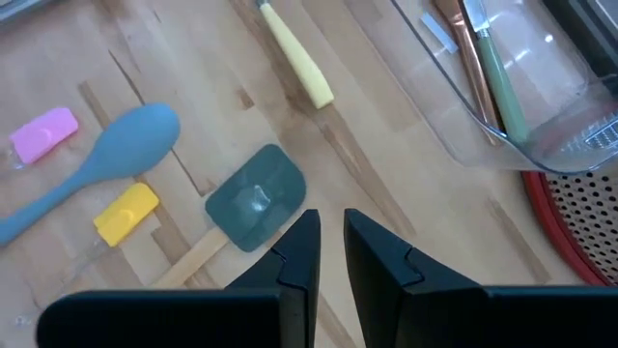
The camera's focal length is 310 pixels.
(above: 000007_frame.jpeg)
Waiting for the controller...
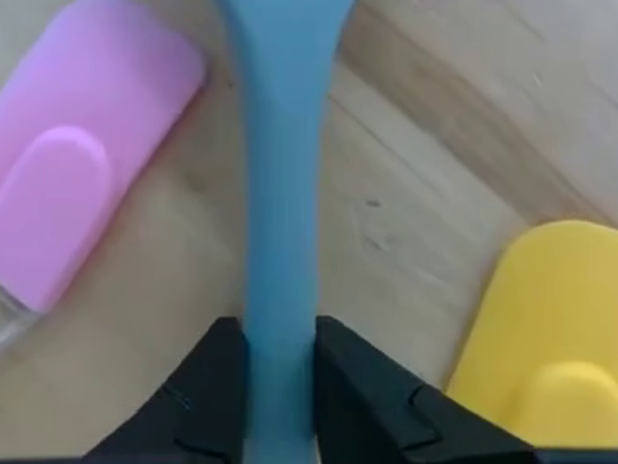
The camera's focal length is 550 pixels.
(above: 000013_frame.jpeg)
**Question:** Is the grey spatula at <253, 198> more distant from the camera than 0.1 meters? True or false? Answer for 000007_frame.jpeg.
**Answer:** True

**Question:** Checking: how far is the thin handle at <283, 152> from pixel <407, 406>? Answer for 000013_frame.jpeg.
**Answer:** 0.043 meters

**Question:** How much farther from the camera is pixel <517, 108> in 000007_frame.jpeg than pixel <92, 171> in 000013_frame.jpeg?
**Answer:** 0.183 meters

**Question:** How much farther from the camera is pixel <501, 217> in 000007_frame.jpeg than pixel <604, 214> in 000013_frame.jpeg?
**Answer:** 0.178 meters

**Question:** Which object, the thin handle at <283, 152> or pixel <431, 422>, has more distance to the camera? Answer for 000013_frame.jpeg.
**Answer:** The thin handle at <283, 152>

